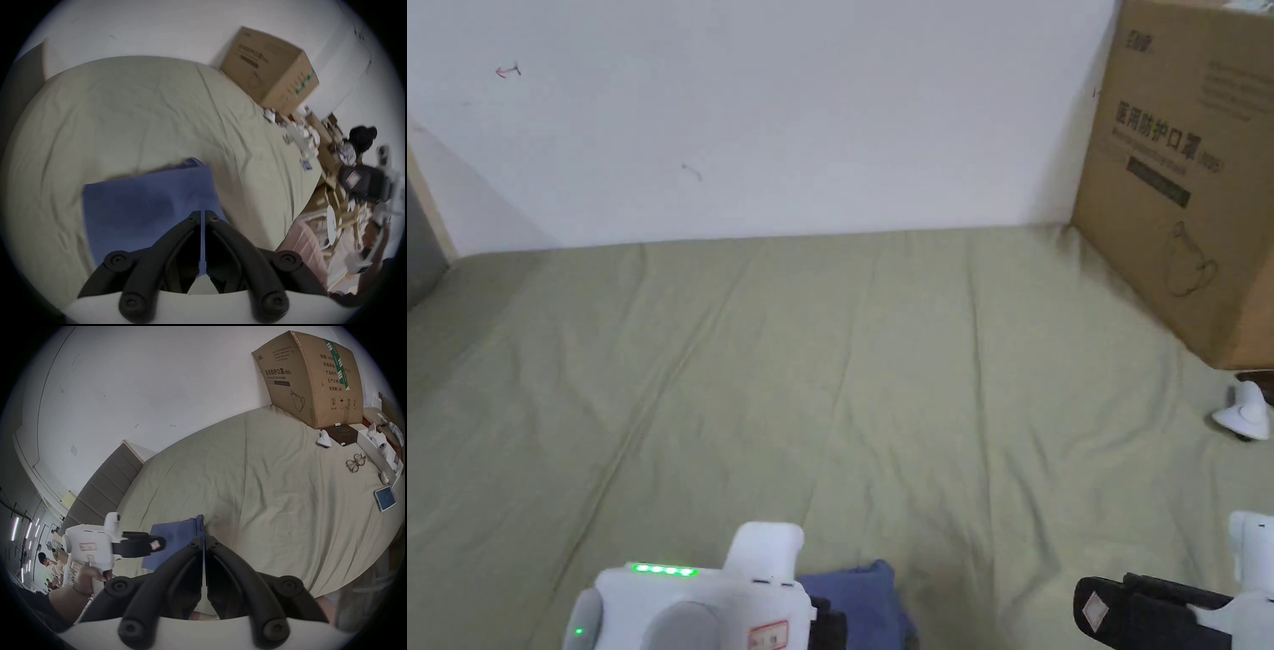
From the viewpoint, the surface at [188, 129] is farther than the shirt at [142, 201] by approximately 143 millimeters.
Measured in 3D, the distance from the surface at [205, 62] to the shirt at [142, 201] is 1140 millimeters.
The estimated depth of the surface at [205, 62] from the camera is 812 millimeters.
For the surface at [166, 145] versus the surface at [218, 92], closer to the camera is the surface at [166, 145].
